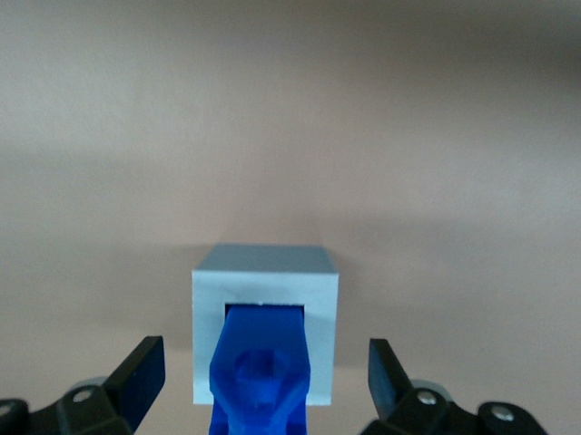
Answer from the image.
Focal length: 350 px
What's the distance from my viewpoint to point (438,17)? around 27.5 centimeters
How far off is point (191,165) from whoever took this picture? around 28.1 centimeters
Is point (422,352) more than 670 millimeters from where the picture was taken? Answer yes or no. no
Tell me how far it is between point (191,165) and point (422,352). around 26.1 centimeters
